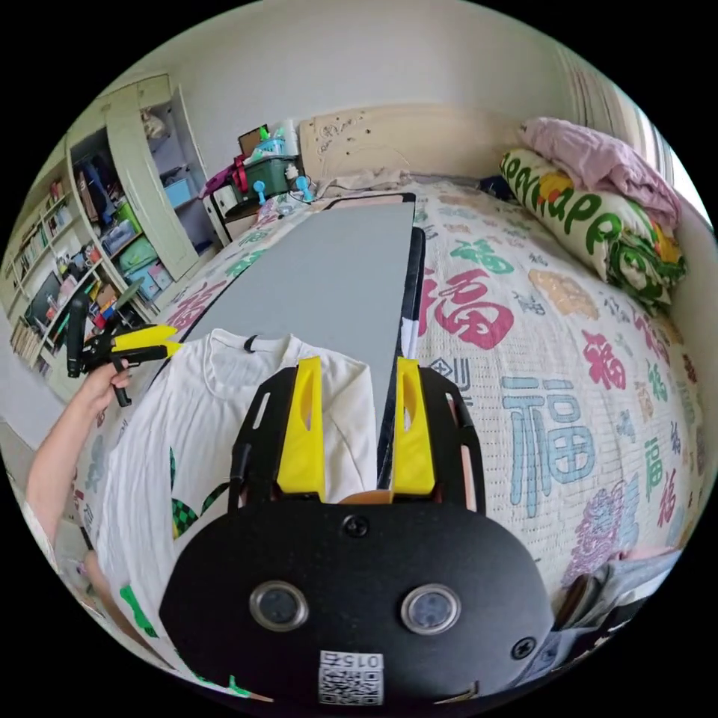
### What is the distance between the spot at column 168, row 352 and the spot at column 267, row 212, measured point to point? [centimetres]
230.3 cm.

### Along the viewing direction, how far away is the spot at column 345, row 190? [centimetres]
193.3 cm.

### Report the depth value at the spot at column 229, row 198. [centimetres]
233.3 cm.

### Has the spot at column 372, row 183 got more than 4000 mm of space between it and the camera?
No.

